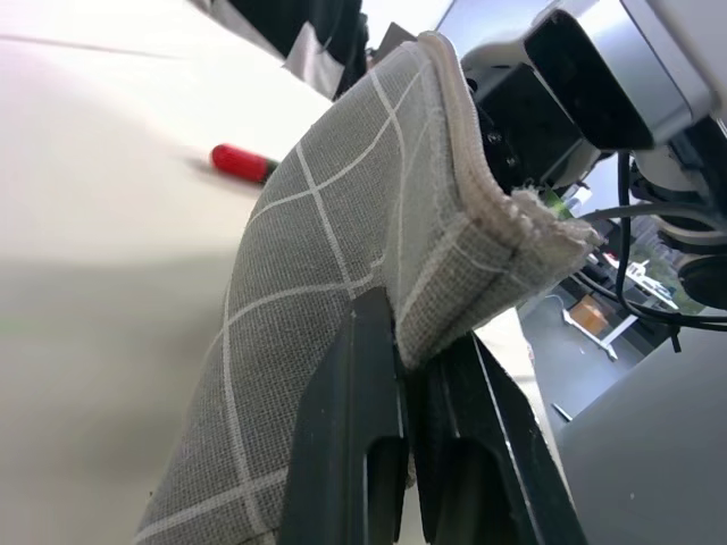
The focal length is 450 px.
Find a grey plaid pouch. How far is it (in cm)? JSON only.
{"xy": [341, 285], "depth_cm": 10.8}
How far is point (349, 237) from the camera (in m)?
0.116
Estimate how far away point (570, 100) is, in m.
0.156
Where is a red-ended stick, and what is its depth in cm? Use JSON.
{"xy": [241, 161], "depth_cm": 28.7}
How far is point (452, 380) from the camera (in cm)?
6.2
